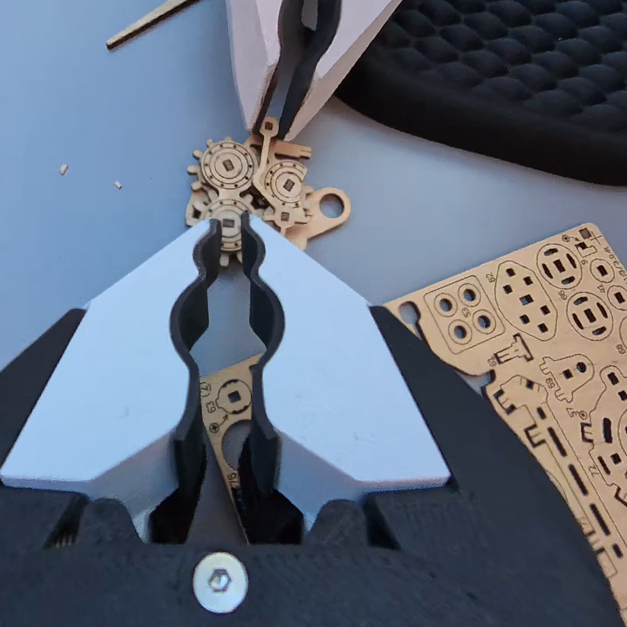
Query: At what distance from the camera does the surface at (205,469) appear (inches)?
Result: It's roughly 5.9 inches from the lens.
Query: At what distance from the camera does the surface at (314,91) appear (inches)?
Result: It's roughly 5.9 inches from the lens.
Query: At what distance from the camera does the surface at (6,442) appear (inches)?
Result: It's roughly 2.5 inches from the lens.
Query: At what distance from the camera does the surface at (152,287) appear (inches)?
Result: It's roughly 3.8 inches from the lens.
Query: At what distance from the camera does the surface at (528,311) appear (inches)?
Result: It's roughly 7.8 inches from the lens.
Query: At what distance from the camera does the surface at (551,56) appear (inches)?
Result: It's roughly 8.3 inches from the lens.
